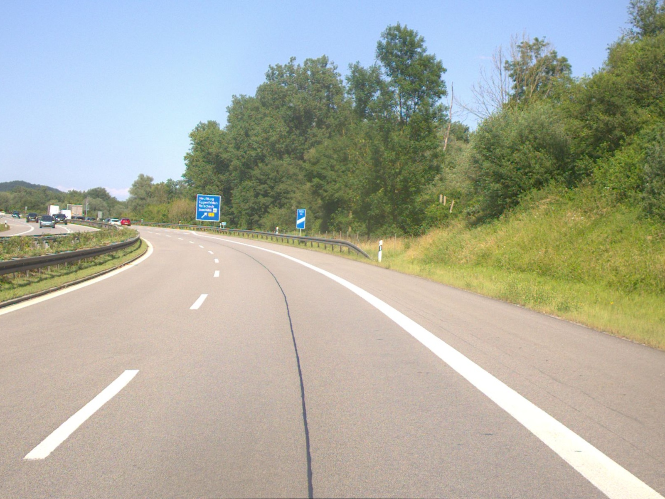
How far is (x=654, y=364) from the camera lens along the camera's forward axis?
1580 centimetres

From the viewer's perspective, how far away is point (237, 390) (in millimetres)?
13281

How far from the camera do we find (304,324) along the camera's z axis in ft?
71.9

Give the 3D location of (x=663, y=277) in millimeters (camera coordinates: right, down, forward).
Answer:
(7742, 653, 33332)

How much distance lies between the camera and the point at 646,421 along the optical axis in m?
11.1

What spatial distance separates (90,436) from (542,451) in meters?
3.27

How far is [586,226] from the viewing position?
1844 inches

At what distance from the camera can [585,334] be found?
19888 millimetres

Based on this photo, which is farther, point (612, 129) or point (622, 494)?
point (612, 129)

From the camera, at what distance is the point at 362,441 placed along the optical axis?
33.6 ft

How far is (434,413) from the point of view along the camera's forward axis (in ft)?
38.5

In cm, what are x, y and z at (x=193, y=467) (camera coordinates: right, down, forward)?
(-89, 138, 910)

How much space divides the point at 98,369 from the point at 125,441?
17.3 ft

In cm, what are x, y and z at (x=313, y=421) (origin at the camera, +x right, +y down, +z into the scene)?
(-15, 135, 1125)

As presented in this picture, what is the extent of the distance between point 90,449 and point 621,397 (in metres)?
5.14

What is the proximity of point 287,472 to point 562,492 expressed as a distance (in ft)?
5.62

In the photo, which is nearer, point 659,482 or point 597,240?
point 659,482

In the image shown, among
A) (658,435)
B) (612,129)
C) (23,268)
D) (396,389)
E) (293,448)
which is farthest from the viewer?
(612,129)

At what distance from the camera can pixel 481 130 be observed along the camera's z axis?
63.7 m

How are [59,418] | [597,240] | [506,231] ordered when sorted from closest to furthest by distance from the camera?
[59,418] < [597,240] < [506,231]

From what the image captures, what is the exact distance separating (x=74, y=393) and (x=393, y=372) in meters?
3.55

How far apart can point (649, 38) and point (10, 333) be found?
41851 mm

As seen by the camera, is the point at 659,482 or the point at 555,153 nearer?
the point at 659,482
